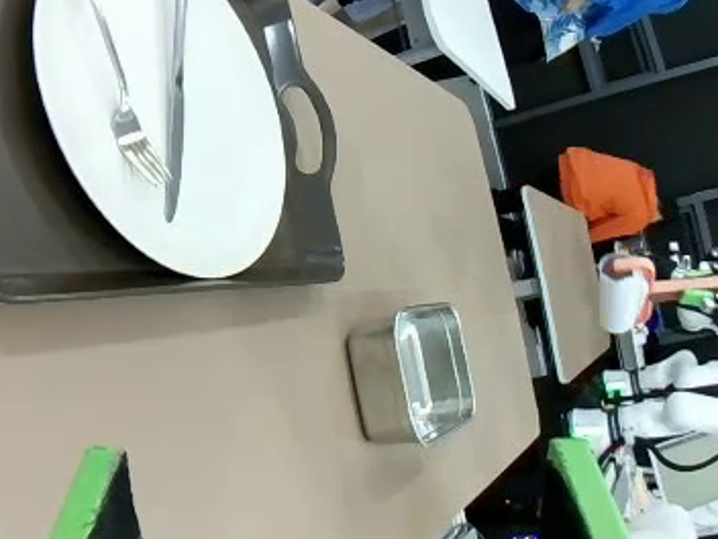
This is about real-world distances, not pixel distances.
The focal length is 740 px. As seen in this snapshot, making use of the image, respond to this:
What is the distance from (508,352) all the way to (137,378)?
820 millimetres

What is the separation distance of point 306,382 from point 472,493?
14.96 inches

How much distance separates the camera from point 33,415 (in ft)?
1.14

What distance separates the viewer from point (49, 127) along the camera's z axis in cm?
39.4

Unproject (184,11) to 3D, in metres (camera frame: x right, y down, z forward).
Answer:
(-0.127, -0.189, 0.510)

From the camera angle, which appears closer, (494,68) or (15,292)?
(15,292)

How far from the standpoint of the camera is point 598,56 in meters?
4.48

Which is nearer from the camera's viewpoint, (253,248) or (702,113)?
(253,248)

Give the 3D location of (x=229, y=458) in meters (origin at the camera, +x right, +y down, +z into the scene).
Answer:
(-0.087, 0.128, 0.485)

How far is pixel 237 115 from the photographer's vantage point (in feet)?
1.82

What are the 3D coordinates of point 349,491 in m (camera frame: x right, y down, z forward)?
(-0.007, 0.191, 0.620)

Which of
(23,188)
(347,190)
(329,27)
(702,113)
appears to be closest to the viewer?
(23,188)

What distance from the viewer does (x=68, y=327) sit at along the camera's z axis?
1.259 feet

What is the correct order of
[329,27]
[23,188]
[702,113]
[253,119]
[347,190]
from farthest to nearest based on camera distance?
[702,113] > [329,27] > [347,190] > [253,119] > [23,188]

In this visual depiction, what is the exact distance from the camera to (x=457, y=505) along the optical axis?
83.2cm

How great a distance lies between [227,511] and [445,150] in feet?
2.42

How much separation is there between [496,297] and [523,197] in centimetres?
101.1

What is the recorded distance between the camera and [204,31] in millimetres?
537

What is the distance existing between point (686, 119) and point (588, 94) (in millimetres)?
652

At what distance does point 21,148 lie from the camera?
0.37m

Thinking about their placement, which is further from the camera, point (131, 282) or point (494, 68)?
point (494, 68)

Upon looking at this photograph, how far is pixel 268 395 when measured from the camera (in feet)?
1.78

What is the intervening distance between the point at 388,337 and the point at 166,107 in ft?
0.92
